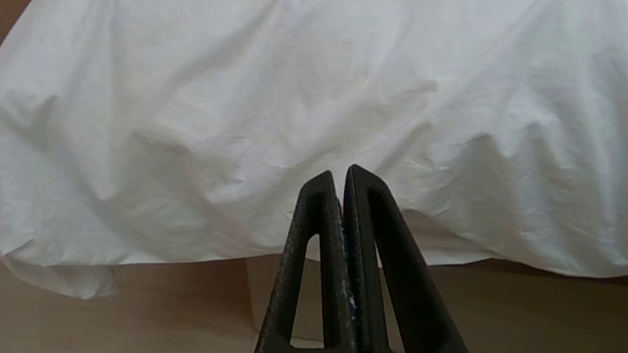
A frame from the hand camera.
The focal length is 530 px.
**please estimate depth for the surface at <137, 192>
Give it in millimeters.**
The depth is 567 mm.

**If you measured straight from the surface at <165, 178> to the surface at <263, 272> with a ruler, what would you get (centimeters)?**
Looks like 31.1 cm.

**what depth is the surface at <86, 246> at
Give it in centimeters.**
Roughly 58.8 cm from the viewpoint.

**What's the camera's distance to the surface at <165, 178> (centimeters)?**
About 55.5 cm from the camera.

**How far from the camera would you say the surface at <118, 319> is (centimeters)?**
Looks like 94.2 cm.

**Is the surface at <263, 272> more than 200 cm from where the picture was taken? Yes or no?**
No

